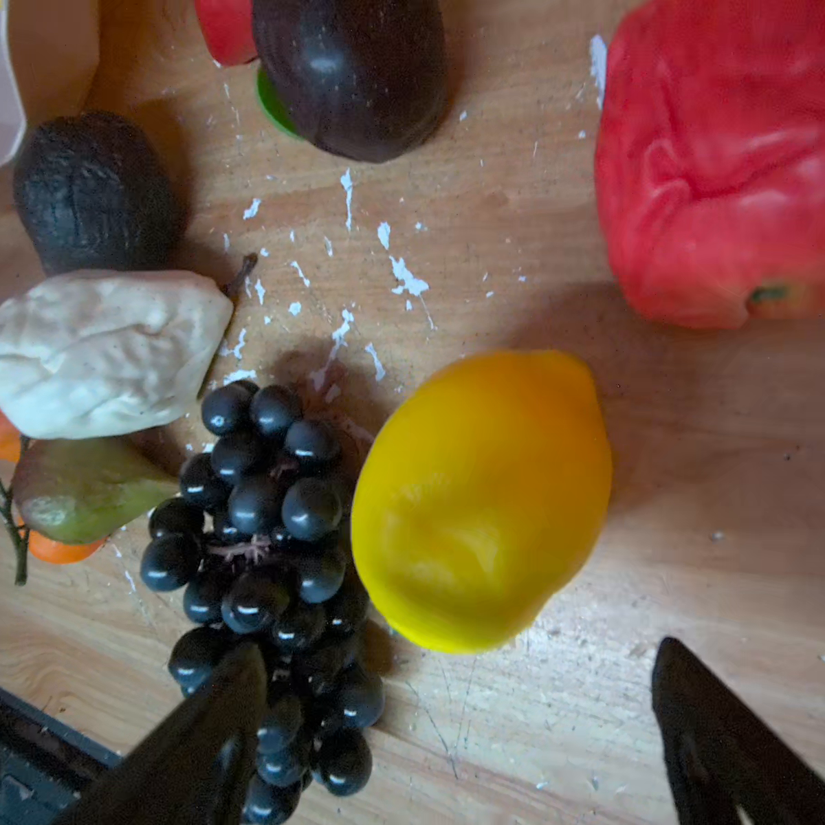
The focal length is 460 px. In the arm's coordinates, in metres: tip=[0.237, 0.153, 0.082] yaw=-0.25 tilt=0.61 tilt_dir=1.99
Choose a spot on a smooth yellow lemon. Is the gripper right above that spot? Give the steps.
Smooth yellow lemon: at (480, 500)
Going straight down, the gripper lands at: (495, 626)
Error right in the picture ≈ -0.002 m
Error up in the picture ≈ 0.029 m
Picture right, in the arm's axes = (cos(yaw), sin(yaw)) = (cos(-0.25), sin(-0.25)) = (0.969, -0.247)
Picture up, in the arm's axes = (-sin(yaw), cos(yaw)) = (0.247, 0.969)
Move = error right × picture right + error up × picture up = -0.002 × (0.969, -0.247) + 0.029 × (0.247, 0.969) = (0.005, 0.029) m
New position = tip + move = (0.237, 0.153) + (0.005, 0.029) = (0.242, 0.182) m
Length of the move = √(0.005² + 0.029²) = 0.029 m
Lined up (within 0.02 m)? 0.029 ≥ 0.02, so no
